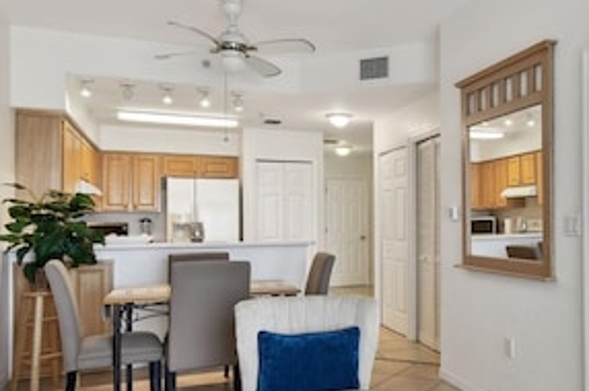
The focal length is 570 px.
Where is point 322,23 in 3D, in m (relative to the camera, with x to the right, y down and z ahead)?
(0.26, -1.32, 4.55)

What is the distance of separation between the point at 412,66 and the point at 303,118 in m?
2.08

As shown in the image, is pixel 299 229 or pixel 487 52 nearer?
pixel 487 52

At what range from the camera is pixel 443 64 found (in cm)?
435

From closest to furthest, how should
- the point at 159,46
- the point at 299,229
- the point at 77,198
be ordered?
the point at 77,198 → the point at 159,46 → the point at 299,229

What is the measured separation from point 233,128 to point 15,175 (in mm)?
3166

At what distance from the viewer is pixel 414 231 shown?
5673 mm

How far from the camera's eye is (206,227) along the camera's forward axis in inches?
313

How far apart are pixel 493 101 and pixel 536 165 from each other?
2.13 feet

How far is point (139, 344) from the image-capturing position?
12.8 ft

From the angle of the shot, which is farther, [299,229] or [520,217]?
[299,229]

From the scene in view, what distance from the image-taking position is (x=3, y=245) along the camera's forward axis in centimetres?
495

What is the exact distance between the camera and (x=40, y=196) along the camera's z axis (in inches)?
210

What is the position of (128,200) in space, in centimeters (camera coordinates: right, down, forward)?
(-201, 10, 798)

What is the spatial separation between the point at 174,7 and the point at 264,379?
293 cm

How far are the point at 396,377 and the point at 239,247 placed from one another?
1.79 meters

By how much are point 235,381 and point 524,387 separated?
6.39ft

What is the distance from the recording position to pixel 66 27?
201 inches

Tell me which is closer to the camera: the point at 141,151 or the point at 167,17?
the point at 167,17

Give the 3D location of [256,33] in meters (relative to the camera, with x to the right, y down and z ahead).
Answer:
(-0.25, -1.29, 4.84)

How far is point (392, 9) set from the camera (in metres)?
4.18

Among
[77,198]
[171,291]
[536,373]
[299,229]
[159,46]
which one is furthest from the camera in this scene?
[299,229]

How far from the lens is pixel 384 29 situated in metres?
4.61
